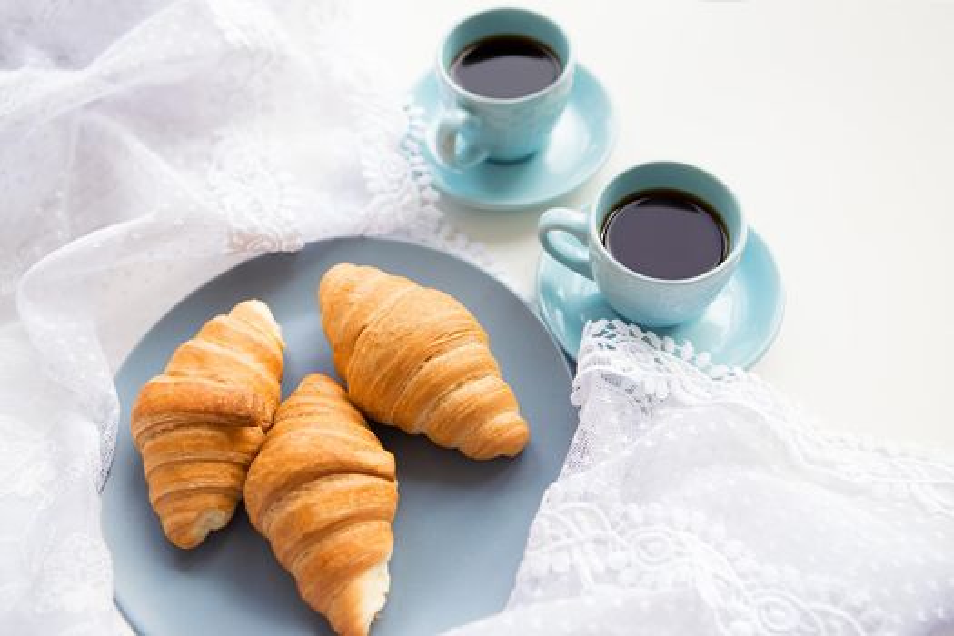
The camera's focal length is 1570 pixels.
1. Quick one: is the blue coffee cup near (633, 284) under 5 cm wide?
no
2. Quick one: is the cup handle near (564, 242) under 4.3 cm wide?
yes
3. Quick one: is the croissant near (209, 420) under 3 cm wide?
no
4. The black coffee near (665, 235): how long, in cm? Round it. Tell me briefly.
Around 6 cm, longest side.
